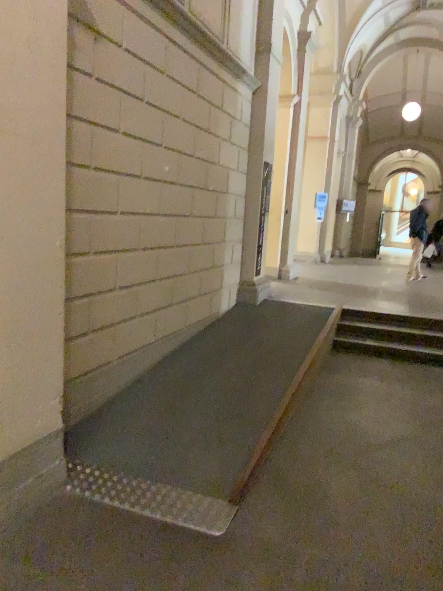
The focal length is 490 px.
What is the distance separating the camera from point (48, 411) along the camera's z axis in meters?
2.56

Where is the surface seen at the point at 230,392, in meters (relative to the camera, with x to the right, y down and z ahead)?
(0.07, 0.78, 3.88)

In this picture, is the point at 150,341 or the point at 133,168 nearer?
the point at 133,168

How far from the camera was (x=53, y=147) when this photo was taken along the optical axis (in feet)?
7.72

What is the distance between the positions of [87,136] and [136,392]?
1.90 metres

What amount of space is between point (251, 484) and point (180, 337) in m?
2.26

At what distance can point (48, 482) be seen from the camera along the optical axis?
2574 mm

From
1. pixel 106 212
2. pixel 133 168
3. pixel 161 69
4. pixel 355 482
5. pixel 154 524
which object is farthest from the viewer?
pixel 161 69

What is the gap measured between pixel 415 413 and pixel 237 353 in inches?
64.3

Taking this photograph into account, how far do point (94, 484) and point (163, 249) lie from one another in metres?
2.19

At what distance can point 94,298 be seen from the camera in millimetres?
3398

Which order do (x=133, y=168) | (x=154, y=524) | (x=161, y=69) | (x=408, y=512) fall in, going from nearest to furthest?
1. (x=154, y=524)
2. (x=408, y=512)
3. (x=133, y=168)
4. (x=161, y=69)

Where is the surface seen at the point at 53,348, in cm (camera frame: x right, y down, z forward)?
(-88, 28, 255)

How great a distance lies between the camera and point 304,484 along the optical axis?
112 inches

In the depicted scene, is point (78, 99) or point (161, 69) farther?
point (161, 69)

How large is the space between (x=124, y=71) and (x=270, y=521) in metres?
3.03

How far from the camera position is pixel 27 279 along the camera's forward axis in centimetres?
229

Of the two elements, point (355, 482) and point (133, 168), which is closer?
point (355, 482)

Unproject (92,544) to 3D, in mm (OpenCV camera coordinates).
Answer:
(-592, 1141, 2234)

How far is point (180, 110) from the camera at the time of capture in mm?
4348

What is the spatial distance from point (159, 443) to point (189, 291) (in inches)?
82.4

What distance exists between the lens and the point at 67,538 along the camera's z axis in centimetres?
227

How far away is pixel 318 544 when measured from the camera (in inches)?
92.2
